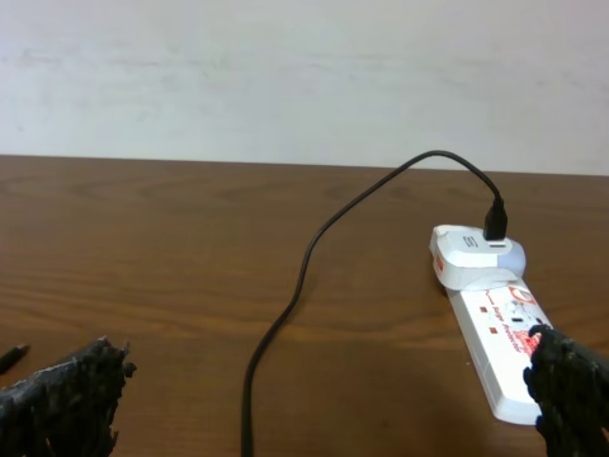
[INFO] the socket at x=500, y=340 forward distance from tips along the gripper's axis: 15.9 cm
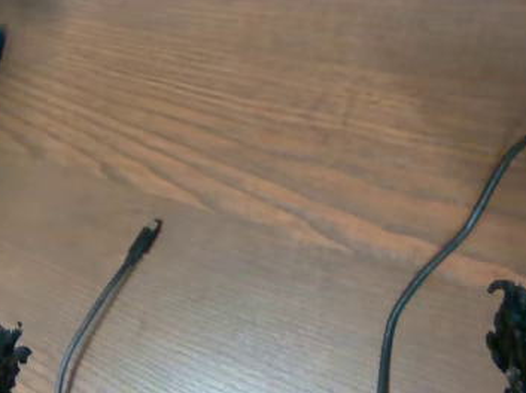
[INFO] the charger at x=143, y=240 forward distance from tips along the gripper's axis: 22.8 cm
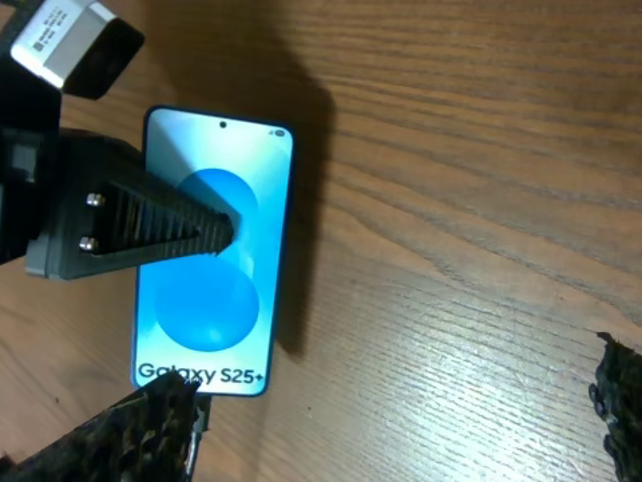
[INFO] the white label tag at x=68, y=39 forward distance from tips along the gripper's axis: 12.3 cm
